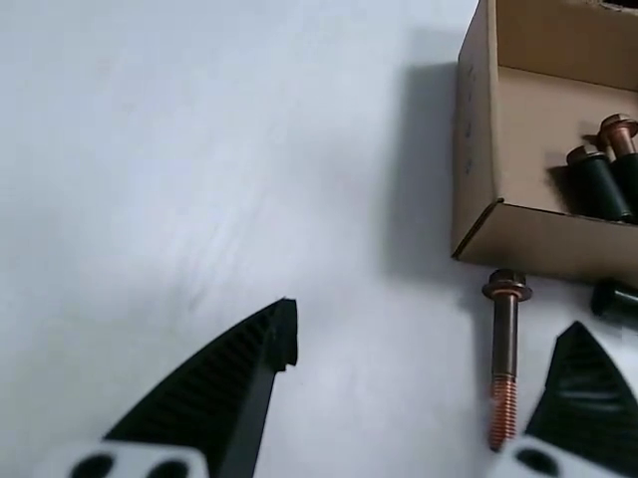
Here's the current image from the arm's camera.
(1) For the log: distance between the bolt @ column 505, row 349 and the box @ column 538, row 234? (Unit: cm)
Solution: 4.9
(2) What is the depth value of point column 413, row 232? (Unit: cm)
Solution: 22.4
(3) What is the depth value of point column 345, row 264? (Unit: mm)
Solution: 211
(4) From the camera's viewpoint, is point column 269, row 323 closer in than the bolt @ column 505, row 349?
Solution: Yep
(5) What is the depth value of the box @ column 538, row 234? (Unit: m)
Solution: 0.187
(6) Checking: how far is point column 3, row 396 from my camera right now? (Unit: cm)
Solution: 17.0
